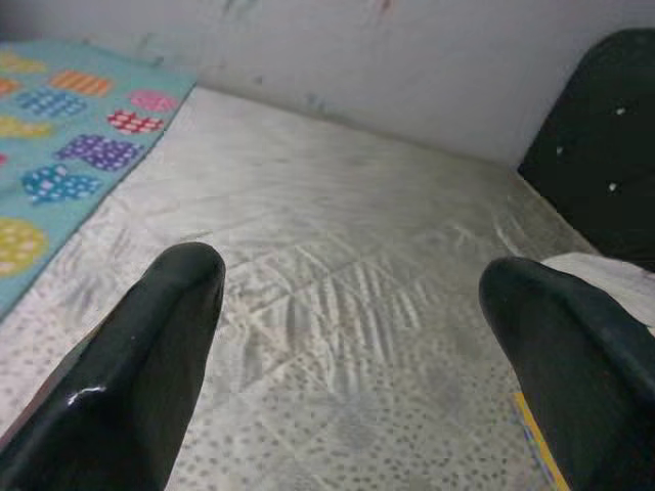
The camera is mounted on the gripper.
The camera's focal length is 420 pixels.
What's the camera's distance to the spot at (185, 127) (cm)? Estimated at 109.5 cm.
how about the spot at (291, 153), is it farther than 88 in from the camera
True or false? false
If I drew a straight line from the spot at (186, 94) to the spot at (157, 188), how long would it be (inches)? The distance is about 22.2 in.
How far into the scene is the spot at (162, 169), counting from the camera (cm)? That's 89.4 cm.
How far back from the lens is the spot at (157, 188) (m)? Depth: 0.832 m.
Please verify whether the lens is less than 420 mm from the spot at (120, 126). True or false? false
